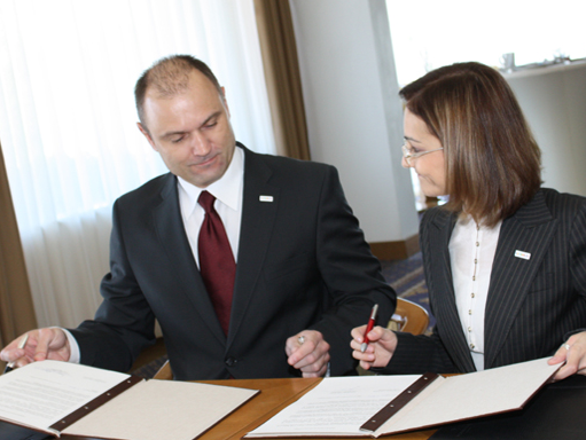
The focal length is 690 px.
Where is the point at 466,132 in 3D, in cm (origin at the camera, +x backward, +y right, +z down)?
(-161, 41, -21)

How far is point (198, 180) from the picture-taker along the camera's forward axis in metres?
2.10

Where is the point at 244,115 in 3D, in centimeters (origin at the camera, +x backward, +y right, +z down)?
(-566, -39, -86)

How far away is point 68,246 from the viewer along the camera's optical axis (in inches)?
163

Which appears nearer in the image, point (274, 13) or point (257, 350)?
point (257, 350)

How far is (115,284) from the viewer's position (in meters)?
2.20

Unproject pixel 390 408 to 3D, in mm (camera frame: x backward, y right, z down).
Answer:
(-1217, 172, 334)

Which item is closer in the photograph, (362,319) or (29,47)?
(362,319)

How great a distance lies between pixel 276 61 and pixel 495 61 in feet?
15.2

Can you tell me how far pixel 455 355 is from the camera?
68.6 inches

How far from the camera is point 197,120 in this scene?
2020 millimetres

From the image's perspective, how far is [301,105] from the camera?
6216mm

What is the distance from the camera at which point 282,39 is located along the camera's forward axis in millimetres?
6114

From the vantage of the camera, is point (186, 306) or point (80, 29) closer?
point (186, 306)

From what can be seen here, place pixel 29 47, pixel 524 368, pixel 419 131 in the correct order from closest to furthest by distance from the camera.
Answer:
pixel 524 368 < pixel 419 131 < pixel 29 47

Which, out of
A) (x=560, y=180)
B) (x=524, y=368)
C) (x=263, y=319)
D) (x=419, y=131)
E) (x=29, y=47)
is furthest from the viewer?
(x=560, y=180)

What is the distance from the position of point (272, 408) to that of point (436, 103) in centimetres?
81

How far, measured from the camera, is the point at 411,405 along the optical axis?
1225 mm

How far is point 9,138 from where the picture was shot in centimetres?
381

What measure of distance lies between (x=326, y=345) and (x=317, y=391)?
8.5 inches

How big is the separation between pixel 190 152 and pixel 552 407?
4.14 feet

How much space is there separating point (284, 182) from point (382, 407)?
1037mm

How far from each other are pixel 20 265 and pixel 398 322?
90.8 inches
